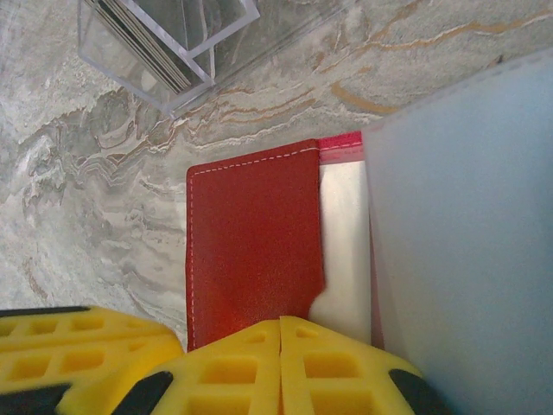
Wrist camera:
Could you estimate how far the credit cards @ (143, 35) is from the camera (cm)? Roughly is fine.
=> Roughly 10cm.
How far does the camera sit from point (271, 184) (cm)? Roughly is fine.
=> 10cm.
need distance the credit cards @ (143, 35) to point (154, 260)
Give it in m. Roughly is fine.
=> 0.09m or so.
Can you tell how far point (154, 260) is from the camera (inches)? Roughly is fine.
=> 6in.
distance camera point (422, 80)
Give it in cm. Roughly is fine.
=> About 8cm.
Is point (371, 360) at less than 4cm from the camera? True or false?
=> False
